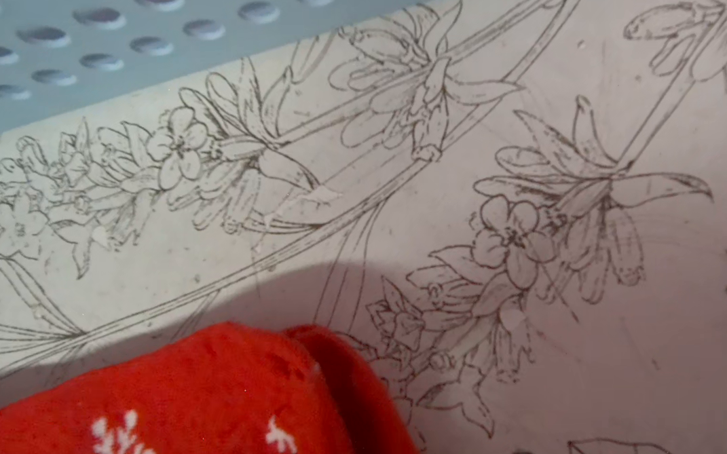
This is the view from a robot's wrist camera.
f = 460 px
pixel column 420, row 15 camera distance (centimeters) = 12.5
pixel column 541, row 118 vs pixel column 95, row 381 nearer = pixel column 541, row 118
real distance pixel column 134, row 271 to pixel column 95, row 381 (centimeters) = 3.0
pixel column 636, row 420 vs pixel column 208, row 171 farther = pixel column 208, row 171
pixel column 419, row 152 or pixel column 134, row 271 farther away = pixel column 134, row 271
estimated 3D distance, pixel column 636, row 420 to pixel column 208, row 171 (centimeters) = 12.9
